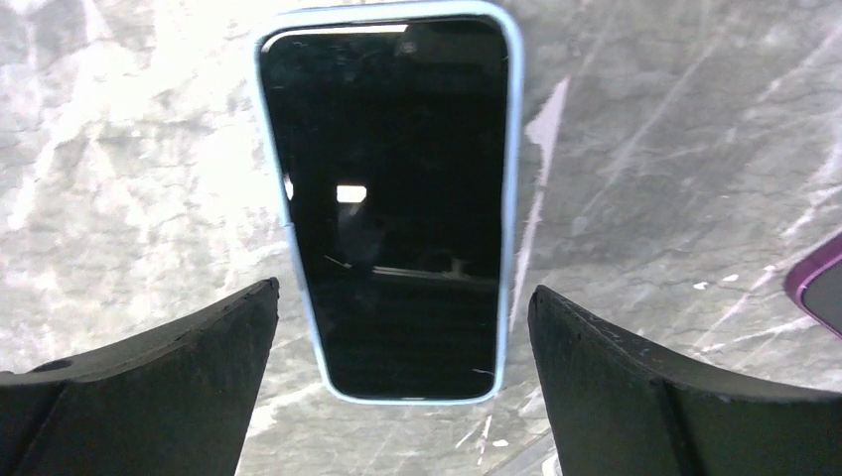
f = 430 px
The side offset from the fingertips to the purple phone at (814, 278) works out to 14.6 cm right.
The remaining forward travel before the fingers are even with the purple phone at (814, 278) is 0.5 cm.
